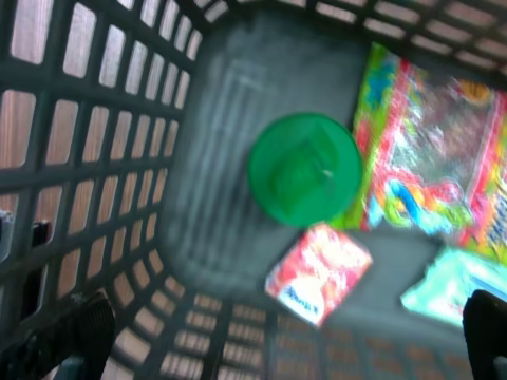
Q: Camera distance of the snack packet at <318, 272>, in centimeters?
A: The camera is 26.0 cm from the snack packet at <318, 272>.
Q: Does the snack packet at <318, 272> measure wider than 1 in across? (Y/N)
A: Y.
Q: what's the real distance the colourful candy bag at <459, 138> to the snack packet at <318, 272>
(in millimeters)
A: Looks like 145 mm.
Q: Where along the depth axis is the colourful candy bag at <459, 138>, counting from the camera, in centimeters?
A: Approximately 25.1 cm.
